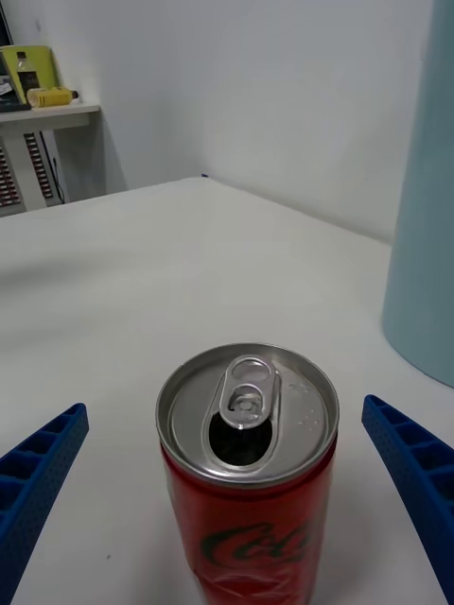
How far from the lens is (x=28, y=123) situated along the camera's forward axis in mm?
1240

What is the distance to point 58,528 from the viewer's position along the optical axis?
0.592 feet

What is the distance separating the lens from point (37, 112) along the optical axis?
3.960ft

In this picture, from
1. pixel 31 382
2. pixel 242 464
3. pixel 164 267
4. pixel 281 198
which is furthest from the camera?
pixel 281 198

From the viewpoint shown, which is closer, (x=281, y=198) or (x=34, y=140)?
(x=281, y=198)

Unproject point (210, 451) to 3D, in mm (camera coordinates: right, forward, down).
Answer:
(-3, 97, 38)

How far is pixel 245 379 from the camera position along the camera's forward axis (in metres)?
0.117

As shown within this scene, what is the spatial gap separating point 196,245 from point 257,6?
345mm

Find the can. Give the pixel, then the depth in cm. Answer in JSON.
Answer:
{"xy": [248, 473], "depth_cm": 9.1}

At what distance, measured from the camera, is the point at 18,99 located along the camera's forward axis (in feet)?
6.019

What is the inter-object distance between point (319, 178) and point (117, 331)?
0.352 m

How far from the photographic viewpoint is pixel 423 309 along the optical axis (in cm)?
23.9

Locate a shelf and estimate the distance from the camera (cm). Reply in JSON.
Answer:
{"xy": [57, 111], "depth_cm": 124.6}

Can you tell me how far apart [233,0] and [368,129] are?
31.3 cm

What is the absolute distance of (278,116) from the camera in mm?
538

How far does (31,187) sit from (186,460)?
60.18 inches

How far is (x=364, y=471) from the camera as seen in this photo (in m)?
0.196

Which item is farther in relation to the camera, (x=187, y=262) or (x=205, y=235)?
(x=205, y=235)

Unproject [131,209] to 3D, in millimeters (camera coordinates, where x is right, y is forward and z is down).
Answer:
(-150, 612, -158)
